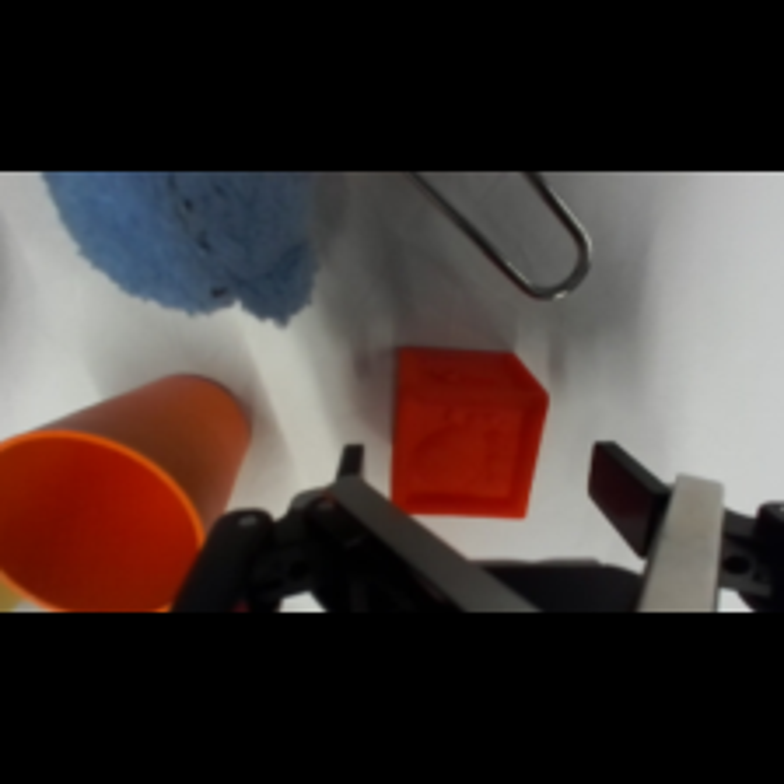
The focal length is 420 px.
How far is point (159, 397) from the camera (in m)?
0.164
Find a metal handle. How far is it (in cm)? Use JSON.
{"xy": [512, 232], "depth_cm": 17.5}
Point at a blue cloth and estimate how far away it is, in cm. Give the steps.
Pixel: (201, 236)
Edges: (78, 248), (313, 248)
Size in the image = 313 − 78 = 235 px
Real size ≈ 5.6 cm
Depth = focal length × real size / size in the image = 420 × 5.6 / 235 = 10.0 cm
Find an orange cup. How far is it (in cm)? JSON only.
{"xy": [110, 509], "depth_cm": 18.4}
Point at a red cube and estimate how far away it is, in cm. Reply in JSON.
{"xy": [463, 432], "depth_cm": 15.6}
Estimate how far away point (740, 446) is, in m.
0.206
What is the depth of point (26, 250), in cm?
18.3
